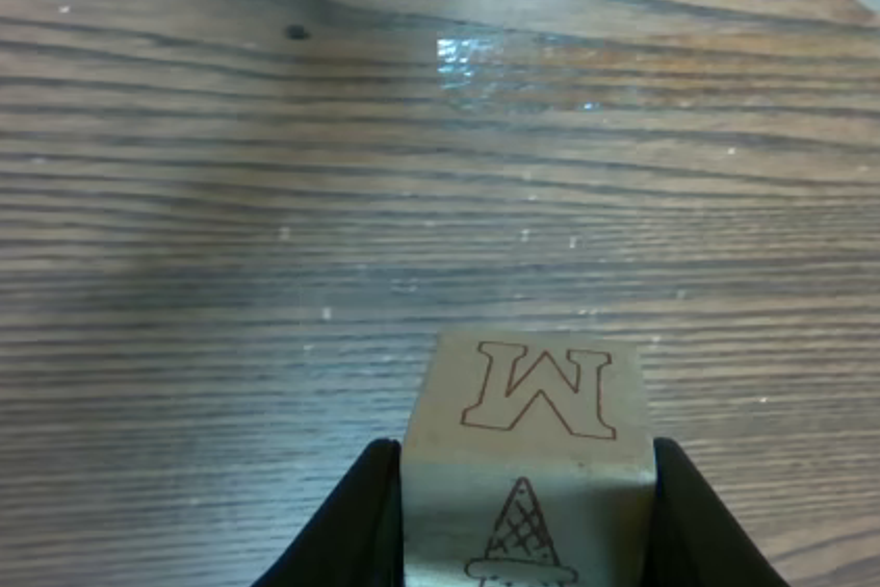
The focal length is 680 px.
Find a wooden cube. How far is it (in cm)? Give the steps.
Position in the image: (529, 461)
Endpoints: (402, 472), (654, 472)
Size in pixels = 654 - 402 = 252 px
Physical size: about 2.9 cm
Distance from the camera = focal length * physical size / size in pixels = 680 * 2.9 / 252 = 7.8 cm
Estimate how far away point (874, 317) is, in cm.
20.3
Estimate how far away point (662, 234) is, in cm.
18.2
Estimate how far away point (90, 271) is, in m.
0.16
